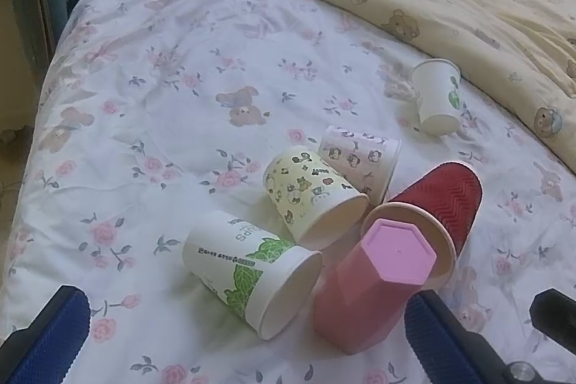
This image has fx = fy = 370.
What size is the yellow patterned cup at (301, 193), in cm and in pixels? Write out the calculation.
Physical size ~ 8.7 cm
Edge pixels: (269, 165), (346, 231)
Apparent size = sqrt((346 - 269)**2 + (231 - 165)**2) = 101 px
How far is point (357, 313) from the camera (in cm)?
22.6
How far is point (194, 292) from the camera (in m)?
0.271
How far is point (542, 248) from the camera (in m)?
0.324
